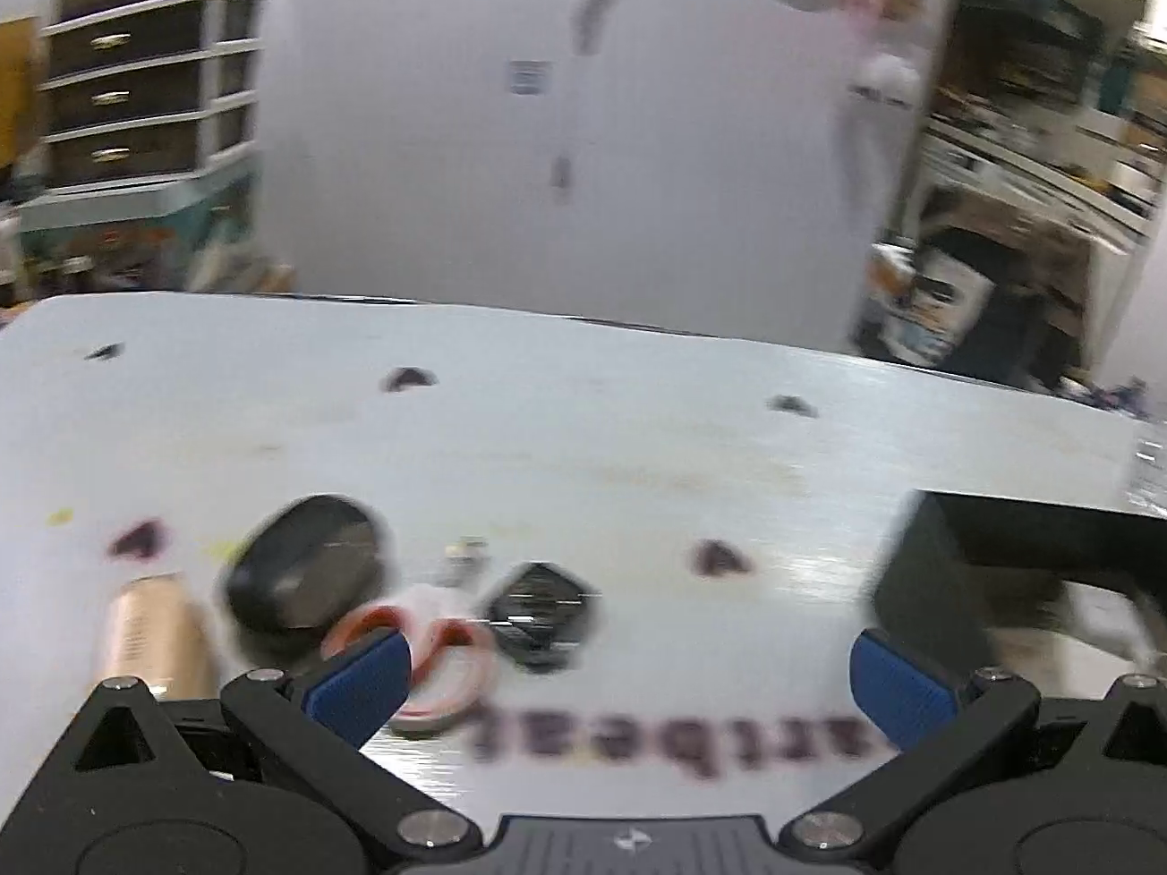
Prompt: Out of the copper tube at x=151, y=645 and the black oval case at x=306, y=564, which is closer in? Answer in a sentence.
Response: The nearer to the camera, of the copper tube at x=151, y=645 and the black oval case at x=306, y=564, is the copper tube.

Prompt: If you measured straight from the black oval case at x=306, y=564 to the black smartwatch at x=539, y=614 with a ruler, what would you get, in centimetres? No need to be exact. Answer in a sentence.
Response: Taking depth into account, the black oval case at x=306, y=564 and the black smartwatch at x=539, y=614 are 9 centimetres apart.

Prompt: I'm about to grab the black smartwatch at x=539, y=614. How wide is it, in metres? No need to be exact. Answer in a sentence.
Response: To grasp the black smartwatch at x=539, y=614, the gripper must open about 0.04 metres.

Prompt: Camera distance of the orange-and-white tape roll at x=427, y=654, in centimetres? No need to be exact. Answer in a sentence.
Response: Relative to the camera, the orange-and-white tape roll at x=427, y=654 sits at a depth of 24 centimetres.

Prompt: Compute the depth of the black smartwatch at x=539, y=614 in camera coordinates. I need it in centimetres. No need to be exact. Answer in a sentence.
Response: Looking through the camera, the black smartwatch at x=539, y=614 is about 26 centimetres away.

